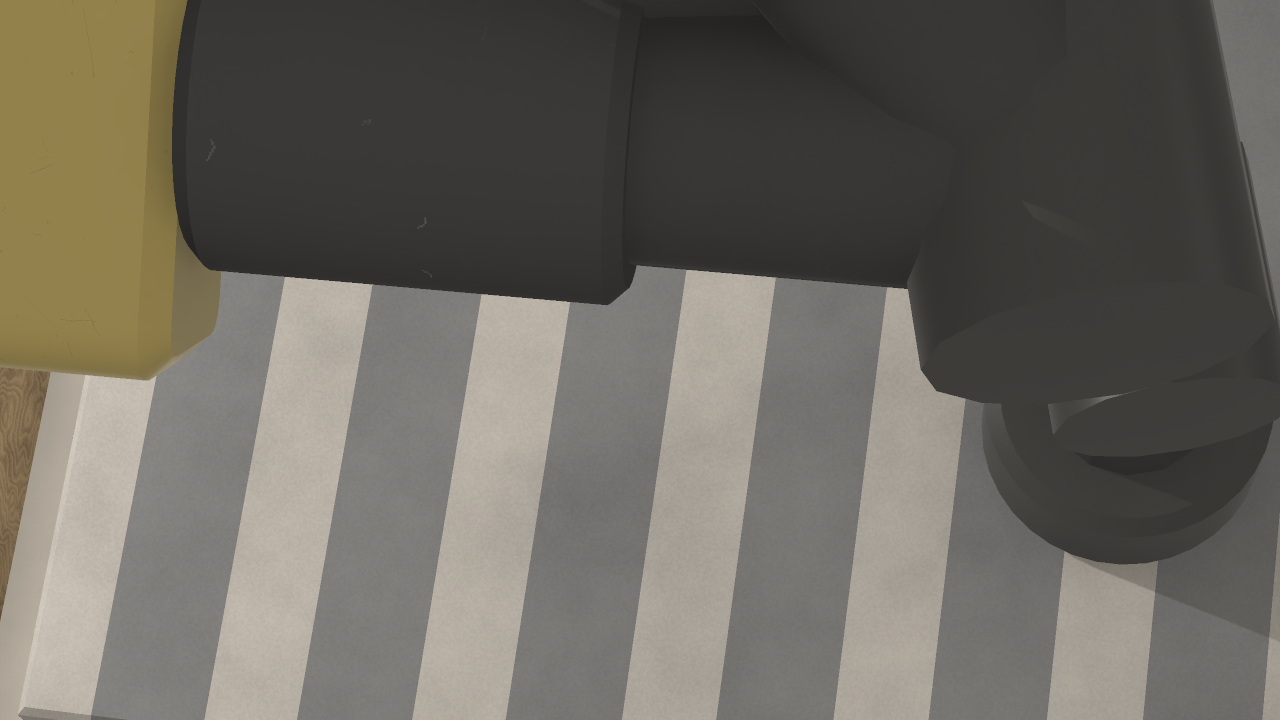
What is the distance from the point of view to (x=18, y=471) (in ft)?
6.16

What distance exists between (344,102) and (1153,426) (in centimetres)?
31.8

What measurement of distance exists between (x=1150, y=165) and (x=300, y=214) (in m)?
0.14

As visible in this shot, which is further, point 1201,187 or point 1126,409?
point 1126,409

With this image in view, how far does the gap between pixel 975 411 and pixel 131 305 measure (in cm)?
40.6

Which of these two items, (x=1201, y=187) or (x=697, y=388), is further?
(x=697, y=388)

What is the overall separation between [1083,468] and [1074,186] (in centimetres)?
35.6

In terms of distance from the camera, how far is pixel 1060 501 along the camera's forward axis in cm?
86.6

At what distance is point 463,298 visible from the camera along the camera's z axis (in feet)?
3.06

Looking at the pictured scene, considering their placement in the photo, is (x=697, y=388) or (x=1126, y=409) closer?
(x=1126, y=409)

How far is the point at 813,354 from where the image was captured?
3.016 feet

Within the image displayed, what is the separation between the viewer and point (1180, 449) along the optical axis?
816 millimetres

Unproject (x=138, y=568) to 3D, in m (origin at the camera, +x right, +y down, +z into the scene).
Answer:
(-0.136, 0.057, 0.913)

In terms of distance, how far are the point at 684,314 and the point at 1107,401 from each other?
0.18 metres

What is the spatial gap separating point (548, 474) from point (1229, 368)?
21.9 centimetres

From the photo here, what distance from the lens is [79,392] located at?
6.282 feet

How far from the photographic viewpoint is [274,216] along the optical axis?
0.54 meters

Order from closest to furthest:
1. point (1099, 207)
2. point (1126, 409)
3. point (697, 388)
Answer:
point (1099, 207), point (1126, 409), point (697, 388)

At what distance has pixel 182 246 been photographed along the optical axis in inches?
21.74

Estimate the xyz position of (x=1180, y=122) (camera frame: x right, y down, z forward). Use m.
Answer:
(0.085, -0.037, 0.527)

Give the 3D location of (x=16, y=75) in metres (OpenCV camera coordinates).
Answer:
(-0.100, -0.046, 0.541)

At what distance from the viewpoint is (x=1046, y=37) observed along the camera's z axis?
0.53m

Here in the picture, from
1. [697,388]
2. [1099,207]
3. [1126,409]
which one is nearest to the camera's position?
[1099,207]
